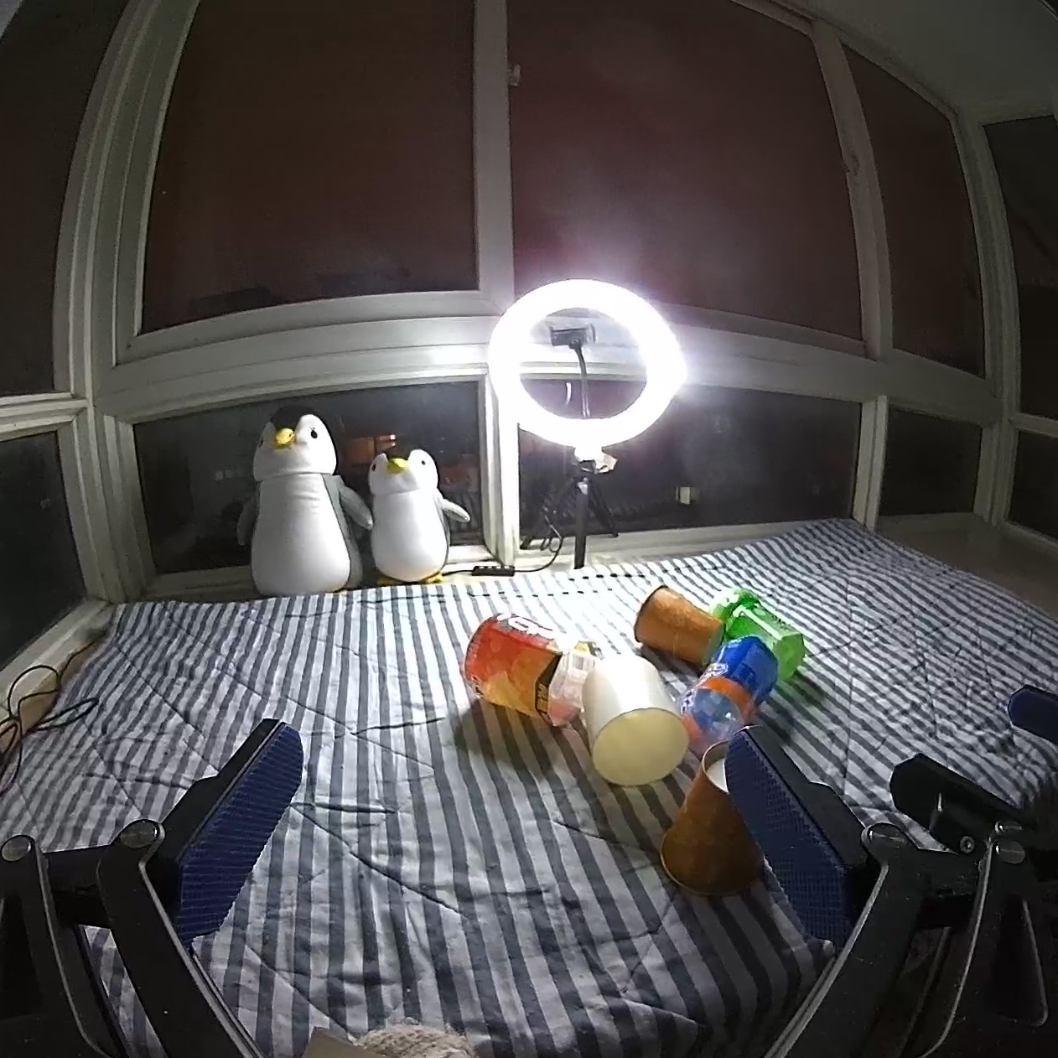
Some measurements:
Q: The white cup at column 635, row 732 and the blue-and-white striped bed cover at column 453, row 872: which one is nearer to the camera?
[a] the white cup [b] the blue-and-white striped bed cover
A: [b]
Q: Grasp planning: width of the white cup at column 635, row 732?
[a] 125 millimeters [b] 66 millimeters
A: [b]
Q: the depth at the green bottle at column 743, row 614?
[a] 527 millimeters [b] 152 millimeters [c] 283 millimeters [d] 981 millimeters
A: [a]
